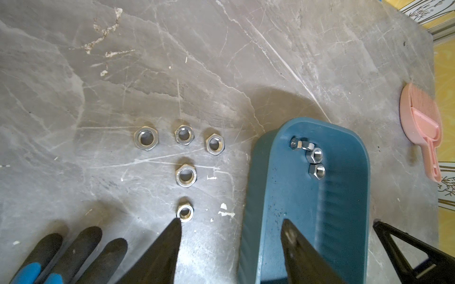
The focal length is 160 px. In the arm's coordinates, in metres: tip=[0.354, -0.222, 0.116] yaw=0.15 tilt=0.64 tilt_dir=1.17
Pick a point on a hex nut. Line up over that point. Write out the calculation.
Hex nut: at (316, 170)
Going straight down, the gripper lands at: (196, 186)
Error right in the image ≈ 0.187 m
Error up in the image ≈ 0.010 m
Image right, in the arm's axes = (cos(yaw), sin(yaw)) = (cos(0.15), sin(0.15)) = (0.989, 0.149)
Image up, in the arm's axes = (-sin(yaw), cos(yaw)) = (-0.149, 0.989)
Move = error right × image right + error up × image up = 0.187 × (0.989, 0.149) + 0.010 × (-0.149, 0.989) = (0.183, 0.038) m
Target = tip + move = (0.354, -0.222) + (0.183, 0.038) = (0.537, -0.184) m
Length of the move = √(0.183² + 0.038²) = 0.187 m
Lined up before moving (within 0.02 m)? 0.187 ≥ 0.02, so no
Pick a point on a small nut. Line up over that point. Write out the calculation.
Small nut: at (215, 141)
Going straight down, the gripper lands at: (196, 186)
Error right in the image ≈ 0.024 m
Error up in the image ≈ 0.053 m
Image right, in the arm's axes = (cos(yaw), sin(yaw)) = (cos(0.15), sin(0.15)) = (0.989, 0.149)
Image up, in the arm's axes = (-sin(yaw), cos(yaw)) = (-0.149, 0.989)
Move = error right × image right + error up × image up = 0.024 × (0.989, 0.149) + 0.053 × (-0.149, 0.989) = (0.016, 0.056) m
Target = tip + move = (0.354, -0.222) + (0.016, 0.056) = (0.370, -0.166) m
Length of the move = √(0.016² + 0.056²) = 0.058 m
Lined up before moving (within 0.02 m)? 0.058 ≥ 0.02, so no
